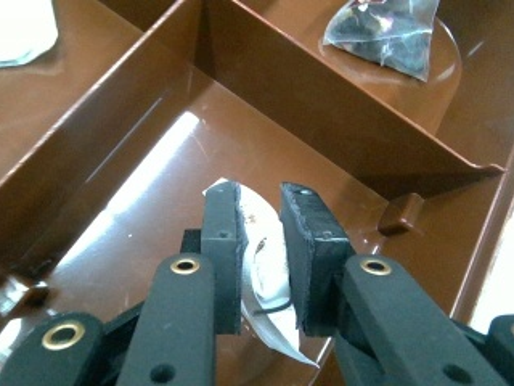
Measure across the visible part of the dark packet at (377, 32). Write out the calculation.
Physical span: about 5.1 cm
Edges: (328, 25), (431, 41)
Span in the image = sqrt((431 - 328)^2 + (41 - 25)^2) = 104 px
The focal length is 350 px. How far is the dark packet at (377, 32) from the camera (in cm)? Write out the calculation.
Depth = focal length * physical span / span in the image = 350 * 5.1 / 104 = 17.2 cm
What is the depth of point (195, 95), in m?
0.16
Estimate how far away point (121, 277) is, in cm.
13.8
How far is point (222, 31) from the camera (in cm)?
13.9
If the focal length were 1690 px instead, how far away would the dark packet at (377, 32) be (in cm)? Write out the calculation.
Depth = focal length * physical span / span in the image = 1690 * 5.1 / 104 = 82.9 cm
